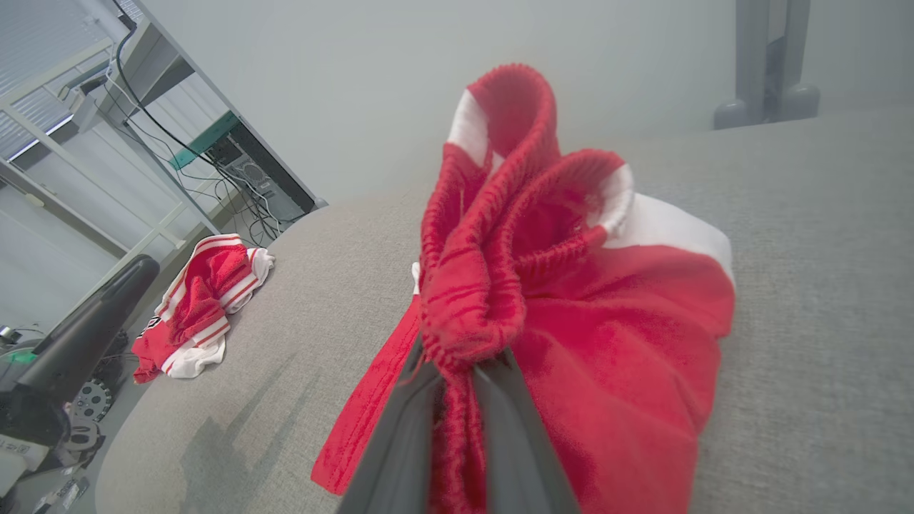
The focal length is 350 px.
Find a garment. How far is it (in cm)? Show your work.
Location: (179, 345)
Opposite edges: (164, 372), (244, 245)
Span in pixels = sqrt((244 - 164)^2 + (372 - 245)^2) = 150 px
Actual span ≈ 17.4 cm
Distance from the camera = focal length * actual span / span in pixels = 350 * 17.4 / 150 = 40.6 cm
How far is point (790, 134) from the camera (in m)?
0.223
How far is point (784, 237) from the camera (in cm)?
17.1
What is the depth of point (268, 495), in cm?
22.6
